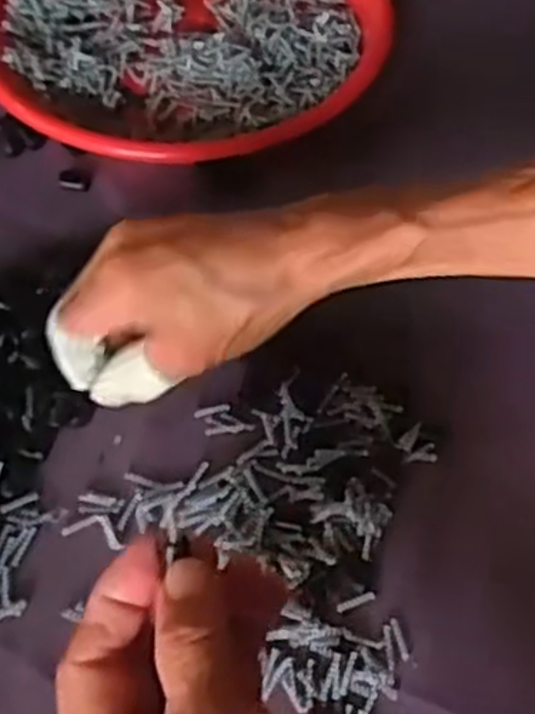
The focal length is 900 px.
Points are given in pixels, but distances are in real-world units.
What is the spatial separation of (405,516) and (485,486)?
3.9cm

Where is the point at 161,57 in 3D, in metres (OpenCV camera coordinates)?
(-0.062, -0.175, 0.517)

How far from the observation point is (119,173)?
0.48 metres

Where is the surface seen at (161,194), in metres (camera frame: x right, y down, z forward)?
(-0.055, -0.086, 0.477)

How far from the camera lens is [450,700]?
0.35 meters

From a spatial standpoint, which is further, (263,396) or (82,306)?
(263,396)

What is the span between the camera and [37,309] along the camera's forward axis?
1.401 feet

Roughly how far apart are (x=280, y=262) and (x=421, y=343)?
0.10 metres

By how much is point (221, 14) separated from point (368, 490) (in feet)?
1.04

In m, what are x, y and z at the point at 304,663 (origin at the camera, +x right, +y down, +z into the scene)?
(0.016, 0.114, 0.361)

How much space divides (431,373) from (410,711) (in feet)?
0.46

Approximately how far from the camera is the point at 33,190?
0.48 meters

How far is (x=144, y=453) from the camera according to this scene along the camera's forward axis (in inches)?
16.15

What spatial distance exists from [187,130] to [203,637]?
304 mm

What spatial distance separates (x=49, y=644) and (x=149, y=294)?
0.14 meters

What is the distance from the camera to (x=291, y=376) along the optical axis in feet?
1.37

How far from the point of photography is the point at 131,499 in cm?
39.5

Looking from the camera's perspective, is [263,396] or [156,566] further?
[263,396]

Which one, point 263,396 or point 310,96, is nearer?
point 263,396

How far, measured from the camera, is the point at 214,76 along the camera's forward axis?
0.51 m

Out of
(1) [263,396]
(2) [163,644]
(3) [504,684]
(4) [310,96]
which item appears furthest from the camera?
(4) [310,96]

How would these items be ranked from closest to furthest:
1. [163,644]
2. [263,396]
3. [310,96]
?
1. [163,644]
2. [263,396]
3. [310,96]

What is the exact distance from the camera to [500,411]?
41.2 centimetres
